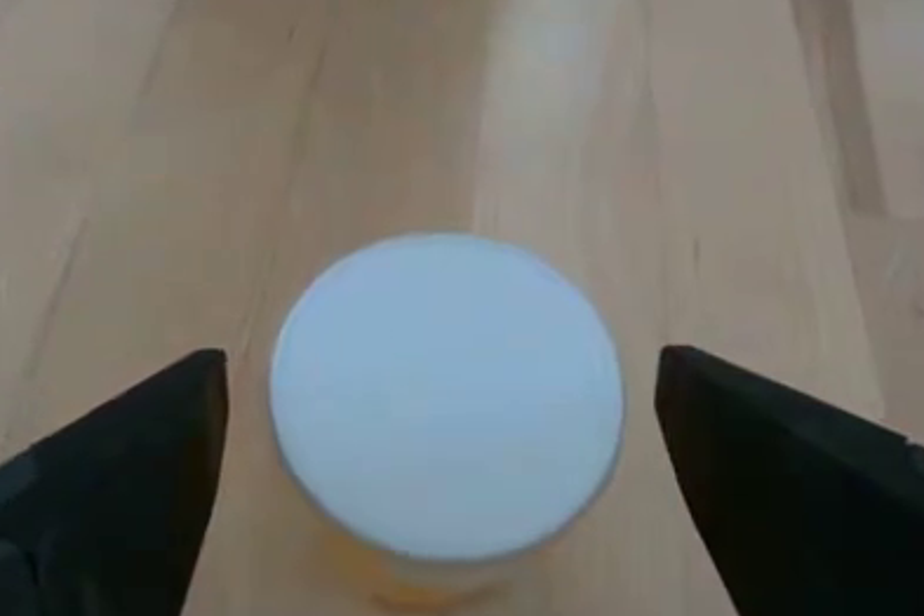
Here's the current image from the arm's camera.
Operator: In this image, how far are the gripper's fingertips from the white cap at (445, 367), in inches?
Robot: 0.5
